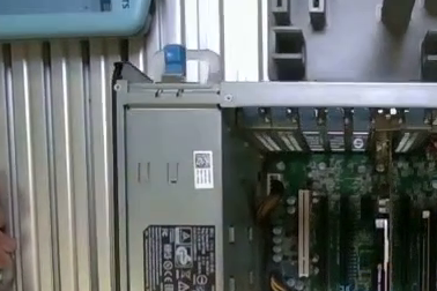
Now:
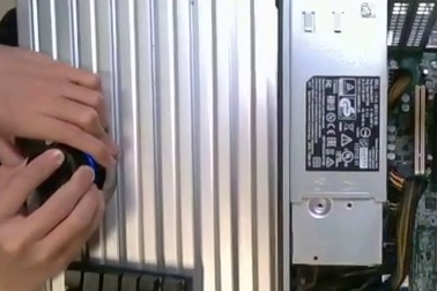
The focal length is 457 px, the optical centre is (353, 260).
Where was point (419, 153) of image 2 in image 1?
[302, 256]
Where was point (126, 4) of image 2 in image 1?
[21, 102]
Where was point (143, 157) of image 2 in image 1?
[41, 252]
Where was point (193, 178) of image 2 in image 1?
[91, 272]
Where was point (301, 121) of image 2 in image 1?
[138, 269]
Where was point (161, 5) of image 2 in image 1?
[55, 104]
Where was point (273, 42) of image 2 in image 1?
hidden
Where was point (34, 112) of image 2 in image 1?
out of view
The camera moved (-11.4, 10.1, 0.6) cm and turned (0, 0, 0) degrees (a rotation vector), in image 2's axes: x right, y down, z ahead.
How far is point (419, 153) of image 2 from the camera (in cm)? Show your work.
In image 1: (302, 256)
Lens distortion: small
Without the rotation = (302, 256) rotated by (0, 0, 0) degrees = (302, 256)
Disparity in x = 302 − 419 = -117 px
Pixels from centre = 302 − 353 = -51 px
Depth = (focal length × move right − pixels from centre × move ahead) / disparity = (457 × (-11.4) − (-51) × 0.6) / (-117) = (-5209.8 − (-30.6)) / (-117) = -5179.2 / (-117) = 44.3 cm
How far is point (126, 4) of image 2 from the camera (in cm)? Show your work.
In image 1: (21, 102)
Lens distortion: too large to triangulate
Depth ≈ 46.5 cm
